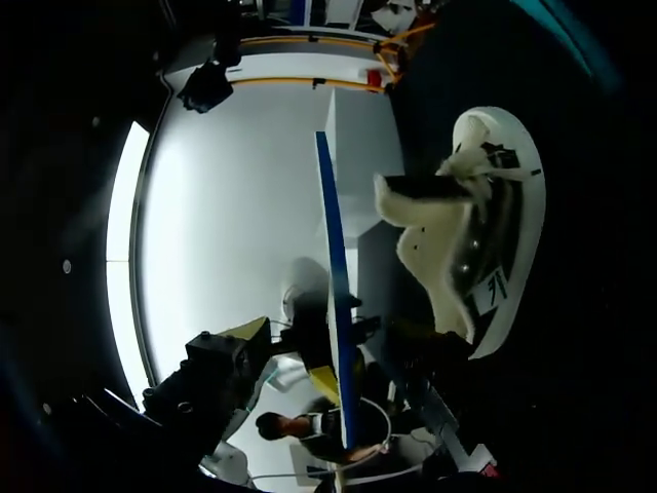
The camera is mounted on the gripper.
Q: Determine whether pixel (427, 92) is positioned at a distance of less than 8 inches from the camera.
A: no
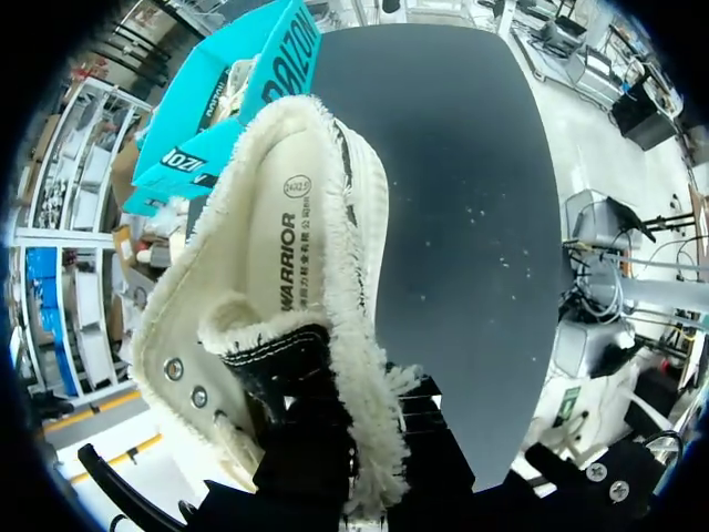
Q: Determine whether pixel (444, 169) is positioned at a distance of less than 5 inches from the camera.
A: no
